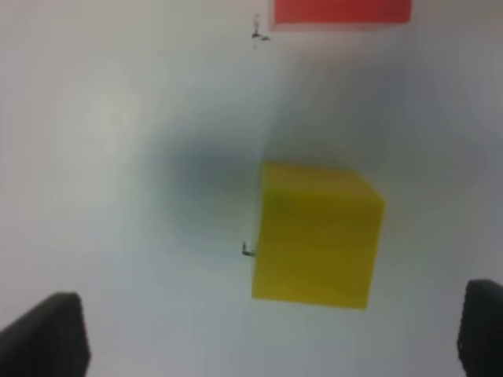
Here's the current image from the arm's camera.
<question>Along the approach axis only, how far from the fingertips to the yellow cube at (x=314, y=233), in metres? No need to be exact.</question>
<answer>The approach depth from the fingertips to the yellow cube at (x=314, y=233) is about 0.04 m.</answer>
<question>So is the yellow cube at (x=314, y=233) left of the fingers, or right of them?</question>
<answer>Horizontally, the yellow cube at (x=314, y=233) is offset from the gripper to the right.</answer>
